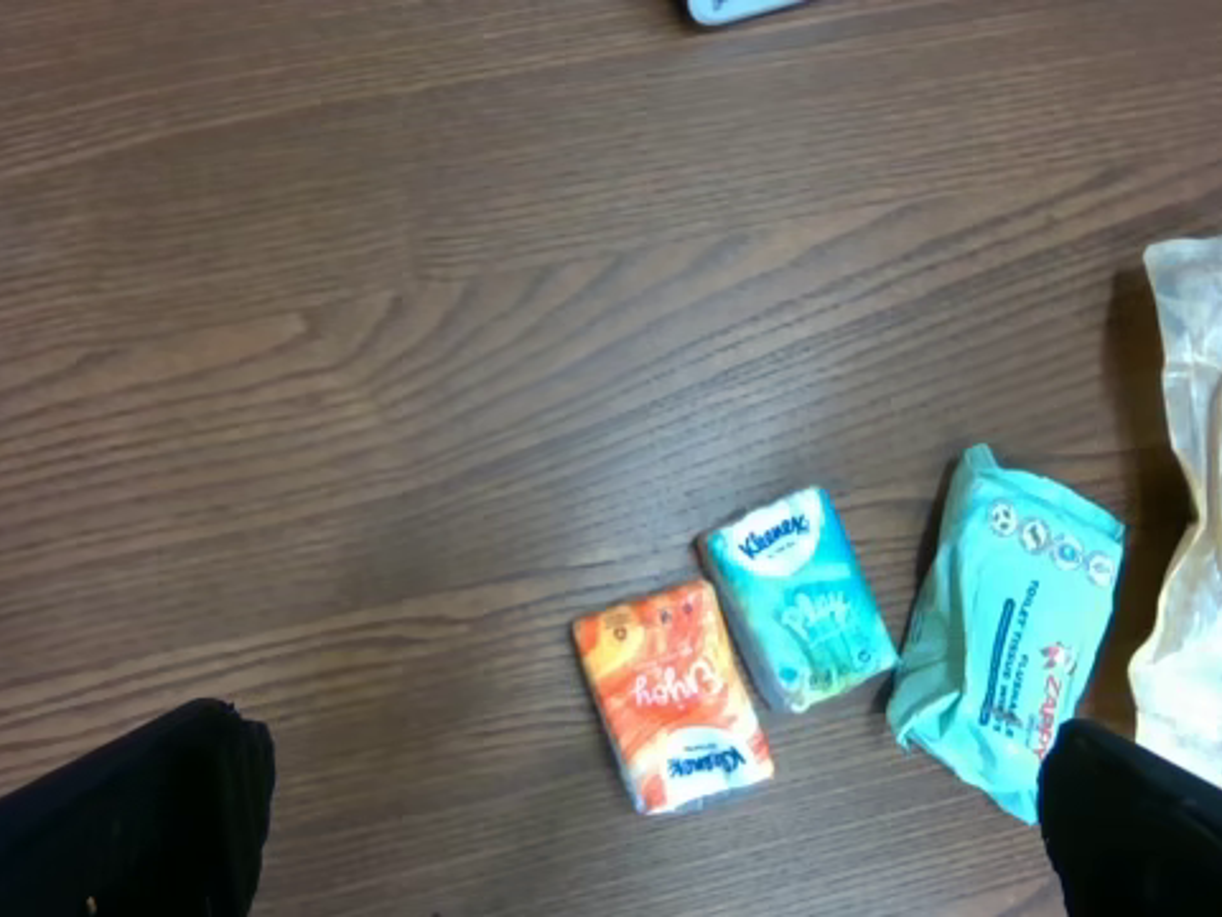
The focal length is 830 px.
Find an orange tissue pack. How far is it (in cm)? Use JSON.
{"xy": [655, 648], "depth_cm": 29.3}
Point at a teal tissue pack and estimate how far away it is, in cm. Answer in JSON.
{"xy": [780, 559], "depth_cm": 30.3}
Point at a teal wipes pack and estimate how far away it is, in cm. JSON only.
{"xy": [1017, 597], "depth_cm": 31.5}
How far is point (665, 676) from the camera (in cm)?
29.1
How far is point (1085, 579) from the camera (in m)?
0.32
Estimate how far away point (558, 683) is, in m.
0.32
